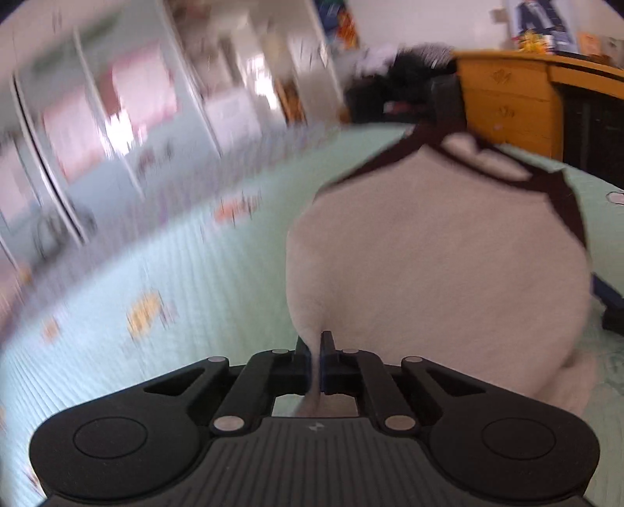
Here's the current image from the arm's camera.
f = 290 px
viewer distance to point (262, 118) ... 224.1cm
point (229, 246) distance to camera ... 47.9cm
point (360, 87) vs point (450, 58) nearer camera ... point (450, 58)
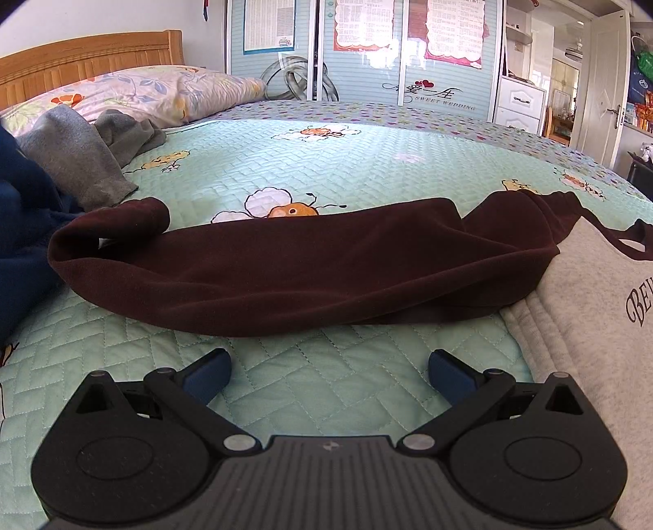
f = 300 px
viewer distance to point (445, 489) ... 4.6cm
point (403, 171) distance to camera ... 37.5cm
point (110, 451) vs point (286, 186) nearer camera ... point (110, 451)
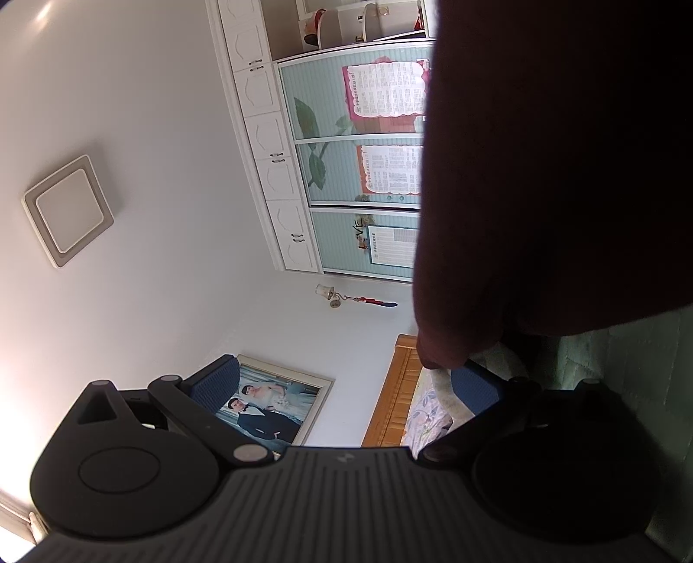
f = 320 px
viewer distance to point (280, 233) ... 317.9cm
point (131, 262) distance to camera ... 184.4cm
point (241, 122) vs point (213, 75) nearer camera ... point (213, 75)
